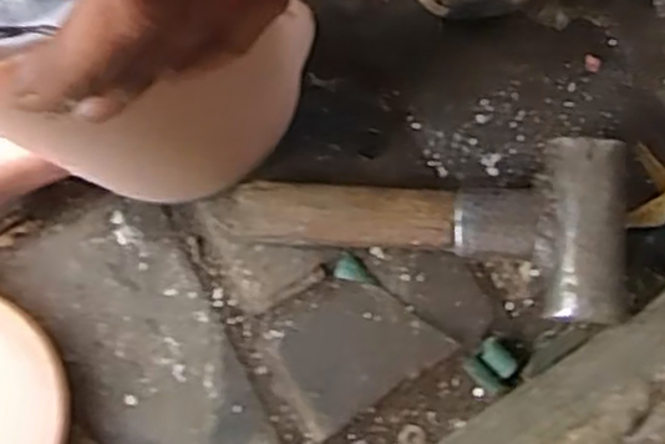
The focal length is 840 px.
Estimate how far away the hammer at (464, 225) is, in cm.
42.0
